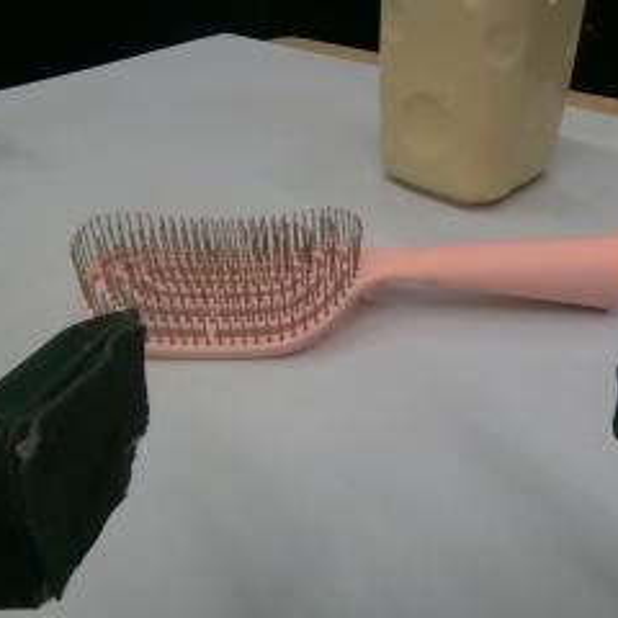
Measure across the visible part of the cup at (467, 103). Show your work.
Real span: about 9.6 cm
Opposite edges: (382, 103), (565, 103)
Apparent span = 565 - 382 = 183 px
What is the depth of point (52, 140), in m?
0.42
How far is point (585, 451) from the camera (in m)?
0.18
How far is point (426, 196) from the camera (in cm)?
31.7
